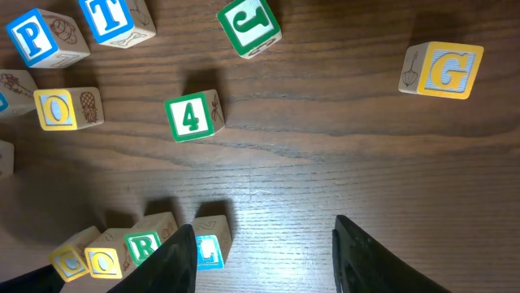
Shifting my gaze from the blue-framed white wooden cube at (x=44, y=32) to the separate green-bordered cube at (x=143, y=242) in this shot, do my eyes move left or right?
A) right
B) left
A) right
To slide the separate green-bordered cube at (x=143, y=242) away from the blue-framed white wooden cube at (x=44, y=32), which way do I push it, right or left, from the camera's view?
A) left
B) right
B) right
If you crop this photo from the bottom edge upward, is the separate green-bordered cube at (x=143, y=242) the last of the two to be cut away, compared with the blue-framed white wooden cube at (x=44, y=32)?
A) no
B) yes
A) no
